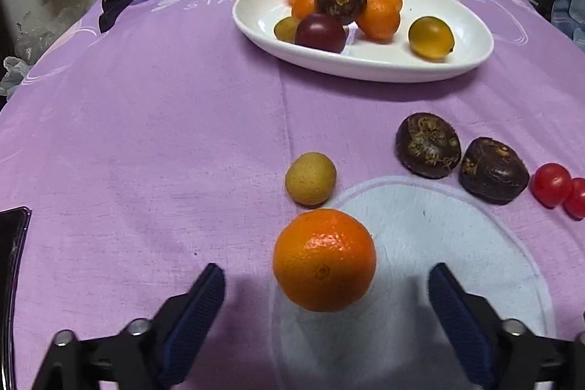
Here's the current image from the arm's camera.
Input: Estimate the distance that separates the orange at (x=325, y=261) and the white plate at (x=378, y=70).
1: 41 cm
2: 23 cm
3: 13 cm
Output: 3
Input: is the orange thinner than 2 cm across
1: Yes
2: No
Output: 2
Input: Order the small yellow-brown fruit and the white plate by distance to the camera: which is closest?
1: the white plate
2: the small yellow-brown fruit
Output: 2
Input: will need to grip the small yellow-brown fruit, how wide is it
1: 3 cm
2: 6 cm
Output: 1
